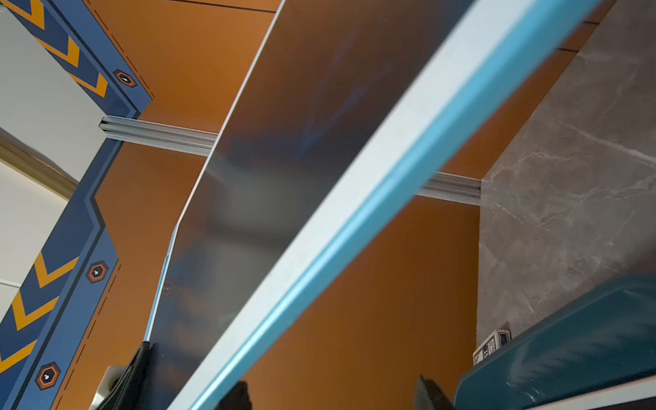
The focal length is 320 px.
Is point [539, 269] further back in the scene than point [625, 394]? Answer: yes
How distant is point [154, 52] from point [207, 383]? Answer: Roughly 26.6 inches.
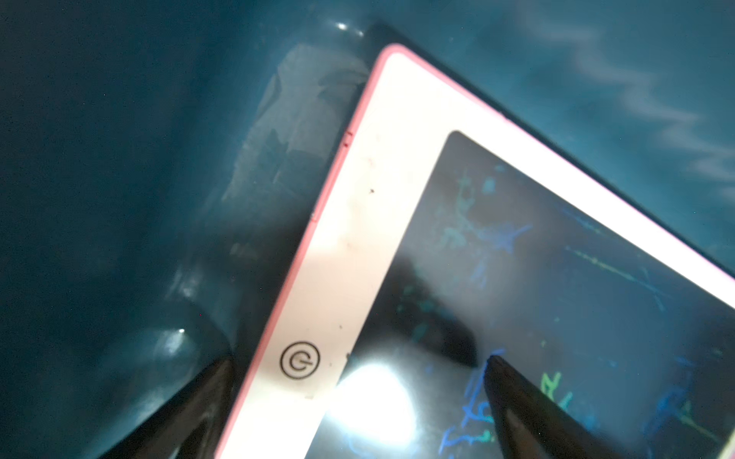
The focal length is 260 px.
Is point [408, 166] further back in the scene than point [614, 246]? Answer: no
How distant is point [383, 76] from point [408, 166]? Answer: Roughly 1.1 inches.
